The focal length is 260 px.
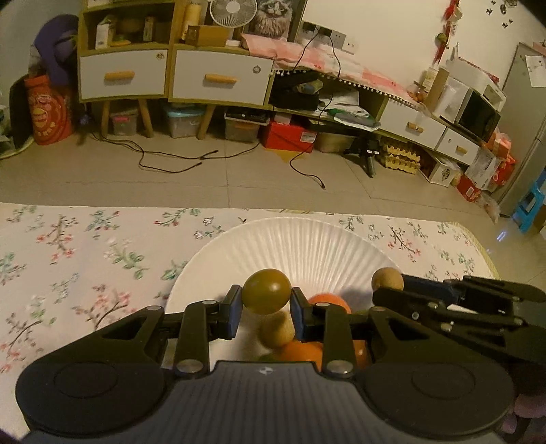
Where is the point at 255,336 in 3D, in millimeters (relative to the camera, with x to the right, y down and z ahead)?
(-7, 74, 172)

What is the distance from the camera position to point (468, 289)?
0.147 metres

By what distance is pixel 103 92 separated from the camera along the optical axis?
2.325 ft

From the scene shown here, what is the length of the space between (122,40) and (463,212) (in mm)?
1941

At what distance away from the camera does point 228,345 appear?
15.8cm

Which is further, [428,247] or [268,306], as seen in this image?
[428,247]

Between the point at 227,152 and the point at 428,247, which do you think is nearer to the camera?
the point at 428,247

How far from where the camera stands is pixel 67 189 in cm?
65.7

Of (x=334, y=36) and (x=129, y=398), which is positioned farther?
(x=334, y=36)

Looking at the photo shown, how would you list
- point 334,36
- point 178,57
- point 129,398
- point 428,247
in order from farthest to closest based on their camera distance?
point 334,36, point 178,57, point 428,247, point 129,398

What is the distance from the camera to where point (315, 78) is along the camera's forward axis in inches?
32.70

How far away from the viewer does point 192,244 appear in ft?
0.743

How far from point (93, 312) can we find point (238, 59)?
90.5 centimetres

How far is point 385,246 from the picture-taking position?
0.934 feet

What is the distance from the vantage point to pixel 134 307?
173 millimetres

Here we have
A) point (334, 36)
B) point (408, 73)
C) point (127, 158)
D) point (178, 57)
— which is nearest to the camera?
point (178, 57)

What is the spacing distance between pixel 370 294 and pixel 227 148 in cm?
91.1

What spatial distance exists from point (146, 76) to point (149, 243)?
835mm

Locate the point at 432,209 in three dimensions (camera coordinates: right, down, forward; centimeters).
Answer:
(85.7, -12.9, 109.6)

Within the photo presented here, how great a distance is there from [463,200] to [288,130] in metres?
1.292

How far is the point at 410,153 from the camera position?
47.23 inches

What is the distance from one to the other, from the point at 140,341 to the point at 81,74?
1061mm

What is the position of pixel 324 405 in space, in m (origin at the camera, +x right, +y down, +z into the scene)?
(0.013, 0.038, 0.046)
